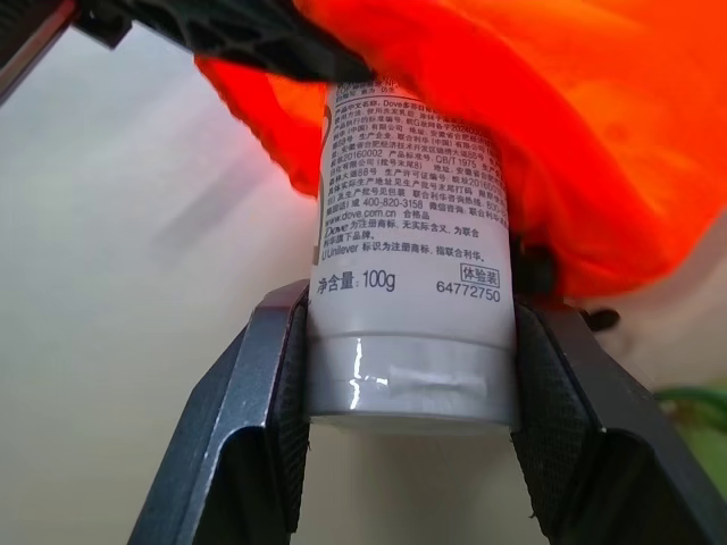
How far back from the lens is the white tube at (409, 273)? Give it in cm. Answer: 7.5 cm, roughly.
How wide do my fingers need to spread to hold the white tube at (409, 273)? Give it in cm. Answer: 3.7 cm wide.
